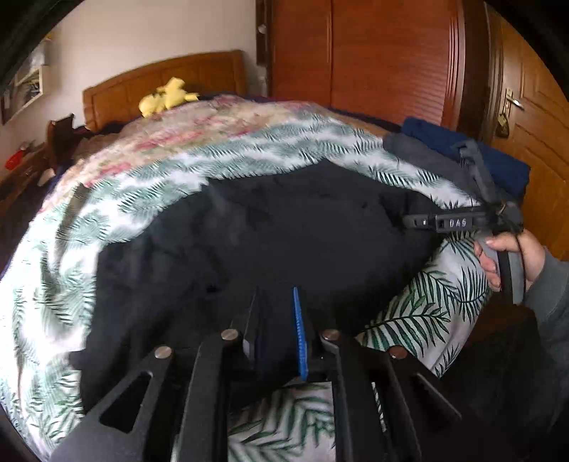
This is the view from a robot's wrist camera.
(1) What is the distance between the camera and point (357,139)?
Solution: ~22.3 in
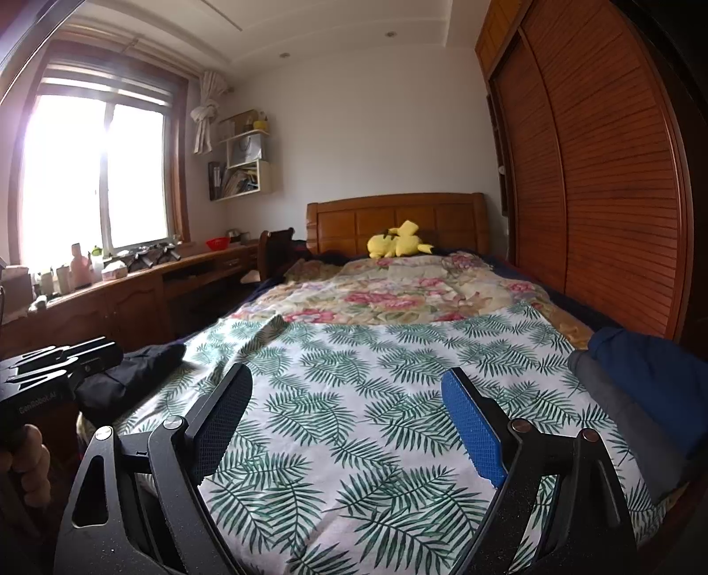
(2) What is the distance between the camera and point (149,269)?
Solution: ~47.9 in
